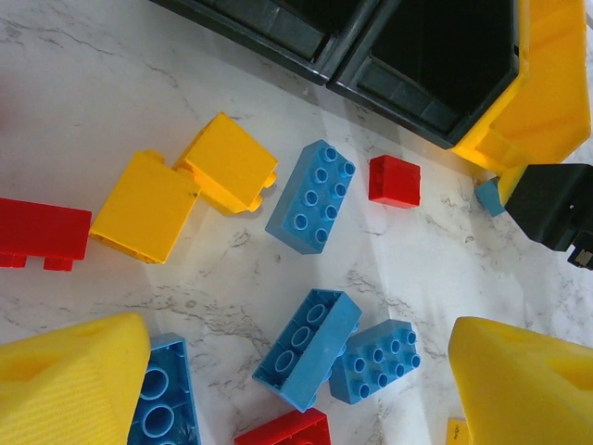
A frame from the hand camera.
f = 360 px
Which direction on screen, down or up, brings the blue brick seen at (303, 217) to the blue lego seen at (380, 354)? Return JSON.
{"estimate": "down"}
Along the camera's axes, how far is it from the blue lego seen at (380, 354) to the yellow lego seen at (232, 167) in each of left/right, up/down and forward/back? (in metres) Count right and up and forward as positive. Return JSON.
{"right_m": -0.084, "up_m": 0.109, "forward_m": -0.052}
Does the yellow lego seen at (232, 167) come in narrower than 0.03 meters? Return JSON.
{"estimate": false}
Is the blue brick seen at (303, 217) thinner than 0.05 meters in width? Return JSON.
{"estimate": true}
